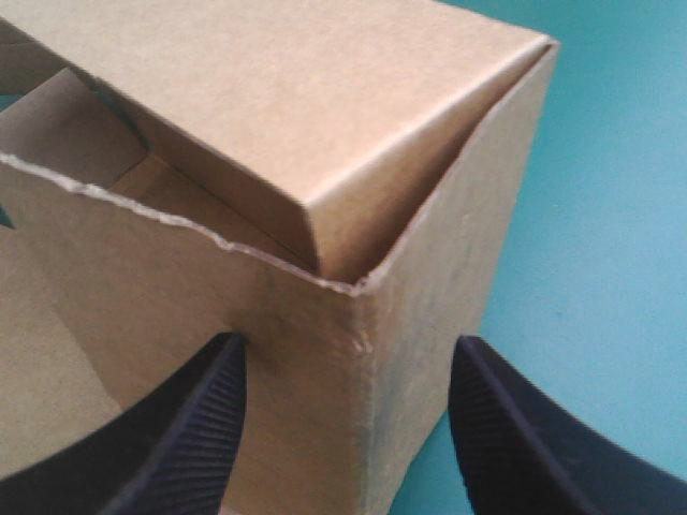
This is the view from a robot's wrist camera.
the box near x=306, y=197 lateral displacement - Left by 0.8 cm.
